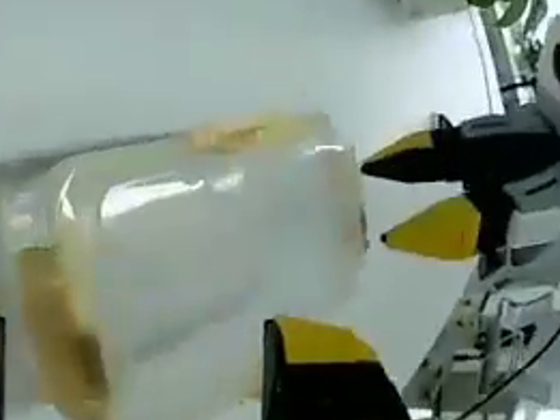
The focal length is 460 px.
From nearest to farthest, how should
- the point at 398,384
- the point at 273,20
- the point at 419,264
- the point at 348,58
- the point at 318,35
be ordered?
the point at 273,20
the point at 318,35
the point at 348,58
the point at 398,384
the point at 419,264

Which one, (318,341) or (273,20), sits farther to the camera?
(273,20)

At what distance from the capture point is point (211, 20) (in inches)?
11.04

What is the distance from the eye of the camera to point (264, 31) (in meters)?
0.330

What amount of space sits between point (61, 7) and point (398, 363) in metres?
0.497

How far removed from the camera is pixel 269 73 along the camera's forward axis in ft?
1.074

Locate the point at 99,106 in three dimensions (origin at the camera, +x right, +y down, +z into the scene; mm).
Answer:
(-89, -51, 208)

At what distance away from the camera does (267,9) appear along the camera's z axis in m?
0.335

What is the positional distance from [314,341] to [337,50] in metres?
0.373

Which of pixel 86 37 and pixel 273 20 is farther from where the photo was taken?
pixel 273 20

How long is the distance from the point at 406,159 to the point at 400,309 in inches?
11.17

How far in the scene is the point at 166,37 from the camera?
0.247 meters

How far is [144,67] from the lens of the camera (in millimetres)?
233

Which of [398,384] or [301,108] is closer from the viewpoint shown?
[301,108]

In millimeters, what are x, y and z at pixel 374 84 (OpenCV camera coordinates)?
(111, -134, 494)

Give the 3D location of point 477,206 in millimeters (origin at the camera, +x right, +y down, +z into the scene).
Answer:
(103, 3, 220)

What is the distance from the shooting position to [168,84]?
0.808 ft

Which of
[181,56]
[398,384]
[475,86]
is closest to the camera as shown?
[181,56]

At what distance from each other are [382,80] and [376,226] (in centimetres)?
17.6

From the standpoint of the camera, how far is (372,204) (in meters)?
0.456

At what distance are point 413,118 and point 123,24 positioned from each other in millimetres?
461

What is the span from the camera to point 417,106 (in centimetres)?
61.8

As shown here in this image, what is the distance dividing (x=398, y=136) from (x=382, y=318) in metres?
0.211
